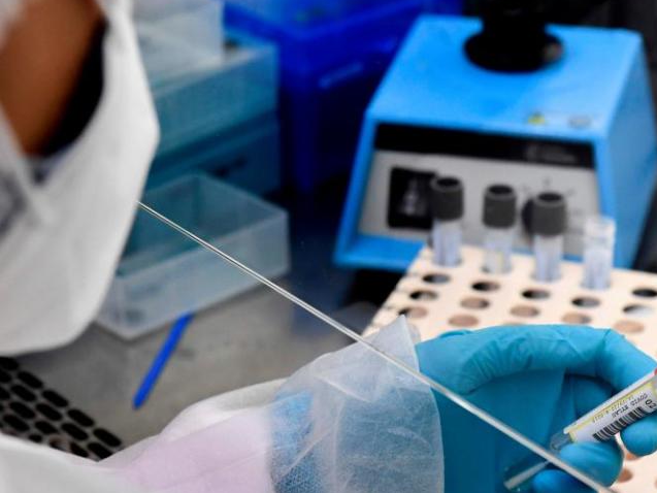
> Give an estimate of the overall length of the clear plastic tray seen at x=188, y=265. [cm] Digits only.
11.8
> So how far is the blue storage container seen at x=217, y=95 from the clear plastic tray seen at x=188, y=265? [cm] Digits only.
10.8
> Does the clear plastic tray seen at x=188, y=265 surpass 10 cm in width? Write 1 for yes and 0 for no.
0
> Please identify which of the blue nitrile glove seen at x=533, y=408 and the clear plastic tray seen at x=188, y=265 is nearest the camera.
blue nitrile glove
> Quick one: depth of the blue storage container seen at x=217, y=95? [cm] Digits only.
112.4
